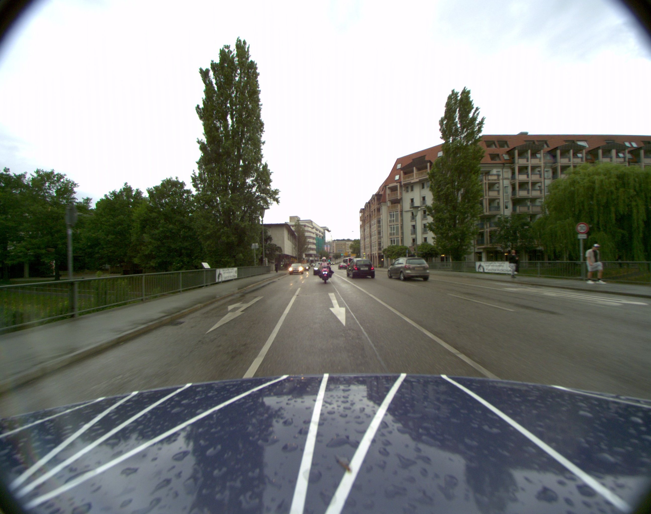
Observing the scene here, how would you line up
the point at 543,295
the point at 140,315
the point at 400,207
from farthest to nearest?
the point at 400,207 > the point at 543,295 > the point at 140,315

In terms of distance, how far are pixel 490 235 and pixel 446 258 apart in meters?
9.26

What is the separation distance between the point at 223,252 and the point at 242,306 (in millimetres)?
23192

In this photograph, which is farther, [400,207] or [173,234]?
[400,207]

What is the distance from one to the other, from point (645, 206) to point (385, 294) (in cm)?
4056

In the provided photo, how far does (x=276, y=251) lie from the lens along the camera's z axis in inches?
1859

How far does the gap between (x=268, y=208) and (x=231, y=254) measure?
748 cm

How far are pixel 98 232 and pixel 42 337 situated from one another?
108 ft

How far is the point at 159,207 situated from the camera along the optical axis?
27.5 meters

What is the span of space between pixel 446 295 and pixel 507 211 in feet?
138

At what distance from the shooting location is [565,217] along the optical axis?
31467 millimetres

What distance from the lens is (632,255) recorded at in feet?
89.1

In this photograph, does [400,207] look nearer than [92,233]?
No

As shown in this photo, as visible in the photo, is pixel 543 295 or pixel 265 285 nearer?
pixel 543 295

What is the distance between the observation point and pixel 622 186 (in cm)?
2715

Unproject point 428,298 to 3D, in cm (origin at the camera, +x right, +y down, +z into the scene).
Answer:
(391, 148, 882)

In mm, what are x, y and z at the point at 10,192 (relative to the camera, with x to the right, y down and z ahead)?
(-38178, -8114, 27635)

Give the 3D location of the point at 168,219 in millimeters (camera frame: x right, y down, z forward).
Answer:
(-19259, -4834, 27827)

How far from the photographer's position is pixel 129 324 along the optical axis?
597 cm

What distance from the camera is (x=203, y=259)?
2968 centimetres

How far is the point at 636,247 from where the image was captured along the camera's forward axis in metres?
26.9

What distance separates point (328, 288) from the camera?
12.3 m

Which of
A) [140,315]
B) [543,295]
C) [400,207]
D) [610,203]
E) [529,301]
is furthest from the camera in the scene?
[400,207]
